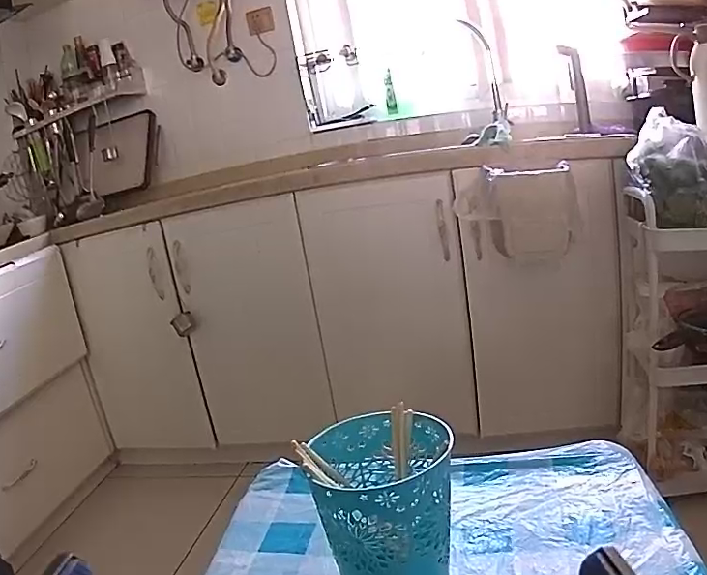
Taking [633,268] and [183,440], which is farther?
[183,440]

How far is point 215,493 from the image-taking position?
1.525 metres

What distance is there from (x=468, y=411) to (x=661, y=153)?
0.790 metres

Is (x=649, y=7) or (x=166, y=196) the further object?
(x=166, y=196)

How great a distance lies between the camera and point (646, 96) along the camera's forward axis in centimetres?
152.6

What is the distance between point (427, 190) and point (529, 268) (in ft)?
0.960

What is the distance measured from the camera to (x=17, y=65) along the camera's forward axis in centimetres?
189.0

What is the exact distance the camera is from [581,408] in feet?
4.568

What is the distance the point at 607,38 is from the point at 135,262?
1590 millimetres

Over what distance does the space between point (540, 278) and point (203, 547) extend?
1.021 meters

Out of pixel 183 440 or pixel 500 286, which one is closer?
pixel 500 286

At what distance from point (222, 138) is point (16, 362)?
1.005 metres

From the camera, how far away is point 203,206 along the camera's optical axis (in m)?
1.457

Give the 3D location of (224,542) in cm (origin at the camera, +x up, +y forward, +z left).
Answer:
(-29.0, 62.8, 14.9)

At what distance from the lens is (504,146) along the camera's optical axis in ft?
4.158

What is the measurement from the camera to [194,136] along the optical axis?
6.435ft

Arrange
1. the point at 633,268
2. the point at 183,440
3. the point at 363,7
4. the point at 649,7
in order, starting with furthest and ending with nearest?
the point at 363,7 > the point at 183,440 > the point at 649,7 > the point at 633,268

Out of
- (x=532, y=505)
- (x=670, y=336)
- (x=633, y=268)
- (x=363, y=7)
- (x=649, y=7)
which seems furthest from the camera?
(x=363, y=7)

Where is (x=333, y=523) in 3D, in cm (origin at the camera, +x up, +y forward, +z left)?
(-19.3, 46.4, 1.6)

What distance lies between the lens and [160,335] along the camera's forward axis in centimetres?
157.5

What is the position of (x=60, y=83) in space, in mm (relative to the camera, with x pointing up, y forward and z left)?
(783, 1896, 1041)

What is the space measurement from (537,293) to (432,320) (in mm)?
258

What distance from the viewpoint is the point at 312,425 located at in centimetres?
156.4
